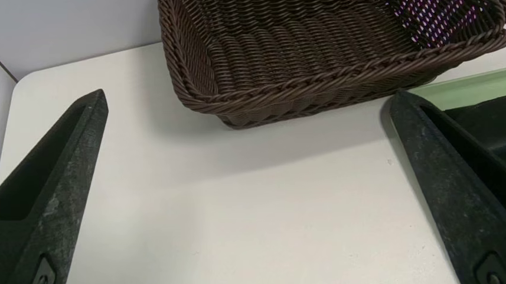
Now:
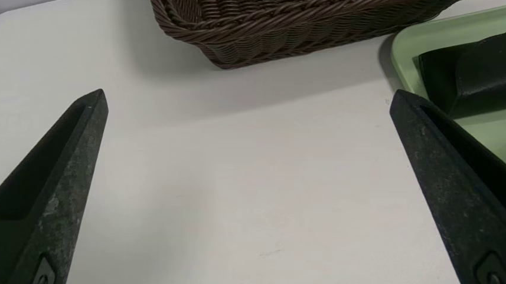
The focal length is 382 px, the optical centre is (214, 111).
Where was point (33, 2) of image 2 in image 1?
[58, 63]
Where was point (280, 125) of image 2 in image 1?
[289, 184]
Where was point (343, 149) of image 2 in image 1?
[350, 209]
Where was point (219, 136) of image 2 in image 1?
[232, 195]
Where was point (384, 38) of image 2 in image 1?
[385, 99]
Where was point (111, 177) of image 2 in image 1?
[131, 233]
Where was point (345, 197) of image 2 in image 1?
[353, 255]
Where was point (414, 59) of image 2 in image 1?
hidden
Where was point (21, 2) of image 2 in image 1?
[47, 63]
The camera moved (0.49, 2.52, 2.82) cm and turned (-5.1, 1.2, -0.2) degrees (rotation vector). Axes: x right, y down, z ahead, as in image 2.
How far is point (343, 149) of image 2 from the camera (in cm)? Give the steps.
Same point in image 1: (350, 209)
Lens distortion: small
With the camera's turn undone = (350, 209) rotated by (5.1, -1.2, 0.2) degrees = (338, 173)
Parallax in y = 173 − 149 = 24 px
Pixels from centre = 173 − 111 = 62 px
Depth = (focal length × move down − pixels from centre × move ahead) / parallax = (382 × 2.52 − 62 × 2.82) / 24 = (962.64 − 174.84) / 24 = 787.8 / 24 = 32.8 cm
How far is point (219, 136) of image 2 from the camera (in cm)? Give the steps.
Same point in image 1: (232, 195)
Lens distortion: small
With the camera's turn undone = (232, 195) rotated by (5.1, -1.2, 0.2) degrees = (224, 160)
Parallax in y = 160 − 136 = 24 px
Pixels from centre = 160 − 111 = 49 px
Depth = (focal length × move down − pixels from centre × move ahead) / parallax = (382 × 2.52 − 49 × 2.82) / 24 = (962.64 − 138.18) / 24 = 824.46 / 24 = 34.4 cm
